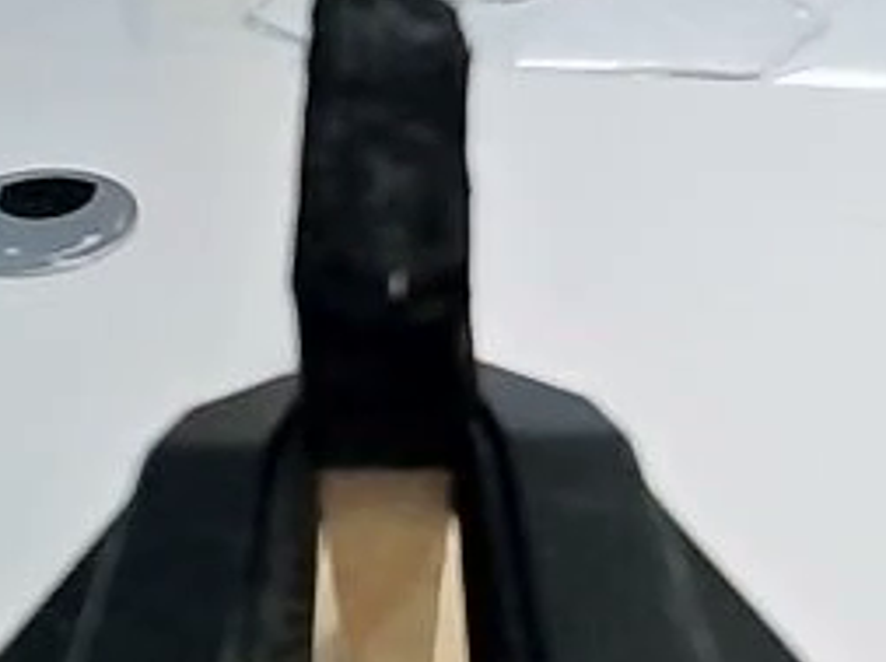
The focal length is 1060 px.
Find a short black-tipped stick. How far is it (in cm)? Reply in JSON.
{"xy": [383, 232], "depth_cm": 8.0}
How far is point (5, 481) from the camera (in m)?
0.227
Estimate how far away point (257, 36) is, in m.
0.436
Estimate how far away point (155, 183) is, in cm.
33.5
